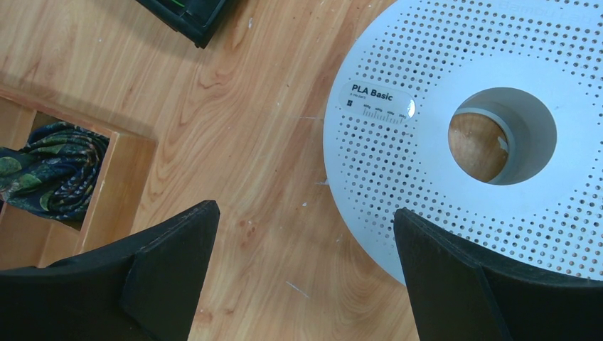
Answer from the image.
How much more distant than pixel (479, 185) is pixel (118, 216)? Use centimeters. No need to be exact. Return JSON. Answer: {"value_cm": 10}
camera distance: pixel (441, 45) less than pixel (343, 275)? Return JSON. Answer: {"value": true}
Distance between pixel (481, 42) and pixel (118, 216) please
Use centimeters. No need to be exact. Return JSON. Answer: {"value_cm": 31}
Which sits in front relative to the camera, pixel (144, 322) or pixel (415, 310)? Return JSON. Answer: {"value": "pixel (144, 322)"}
